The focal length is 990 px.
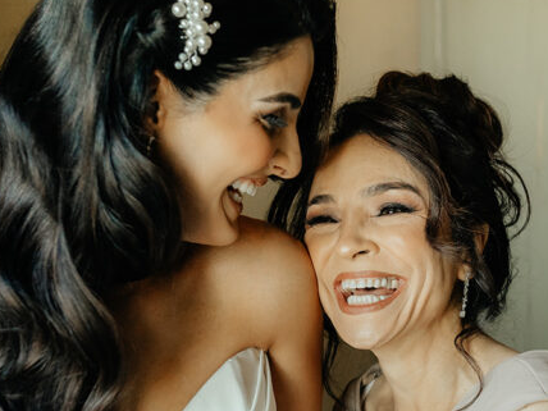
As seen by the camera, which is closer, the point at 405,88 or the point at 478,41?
the point at 405,88

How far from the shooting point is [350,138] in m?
1.34

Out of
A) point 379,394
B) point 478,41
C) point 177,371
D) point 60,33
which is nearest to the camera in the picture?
point 60,33

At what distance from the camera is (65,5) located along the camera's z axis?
1018mm

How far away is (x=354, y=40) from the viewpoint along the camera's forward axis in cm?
243

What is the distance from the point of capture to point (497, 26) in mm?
2241

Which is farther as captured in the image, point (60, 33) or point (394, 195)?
point (394, 195)

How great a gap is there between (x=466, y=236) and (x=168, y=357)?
0.41m

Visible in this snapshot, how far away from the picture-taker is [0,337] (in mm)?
1015

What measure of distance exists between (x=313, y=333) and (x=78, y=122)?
0.51 m

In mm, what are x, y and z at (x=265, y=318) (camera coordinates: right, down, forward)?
(-11, 151, 1320)

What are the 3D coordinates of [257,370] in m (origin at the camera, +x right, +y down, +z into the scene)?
(-0.02, 0.21, 1.28)

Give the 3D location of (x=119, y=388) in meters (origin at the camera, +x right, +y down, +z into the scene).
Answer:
(-0.17, 0.20, 1.07)

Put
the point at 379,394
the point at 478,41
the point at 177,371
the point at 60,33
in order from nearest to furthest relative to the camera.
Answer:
the point at 60,33 < the point at 177,371 < the point at 379,394 < the point at 478,41

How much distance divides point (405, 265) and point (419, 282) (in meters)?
0.03

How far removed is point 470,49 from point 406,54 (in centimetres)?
21

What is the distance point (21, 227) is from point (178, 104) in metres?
0.21

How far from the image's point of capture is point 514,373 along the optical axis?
1.27 metres

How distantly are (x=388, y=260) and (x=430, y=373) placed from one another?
0.62ft

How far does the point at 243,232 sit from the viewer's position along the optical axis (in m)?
1.34

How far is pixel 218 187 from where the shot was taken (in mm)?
1122

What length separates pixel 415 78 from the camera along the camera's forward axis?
1368 millimetres

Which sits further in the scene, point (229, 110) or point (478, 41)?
point (478, 41)
